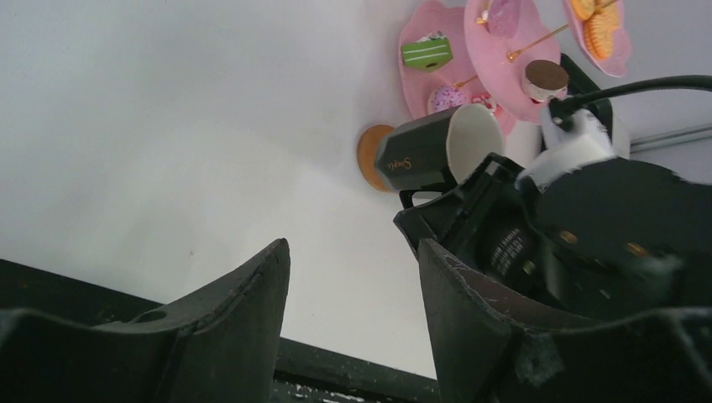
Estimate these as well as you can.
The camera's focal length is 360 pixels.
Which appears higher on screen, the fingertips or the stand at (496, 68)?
the stand at (496, 68)

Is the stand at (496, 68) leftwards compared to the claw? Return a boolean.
false

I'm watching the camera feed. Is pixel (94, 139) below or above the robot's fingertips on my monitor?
above

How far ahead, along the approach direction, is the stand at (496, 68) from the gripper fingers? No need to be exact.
35cm

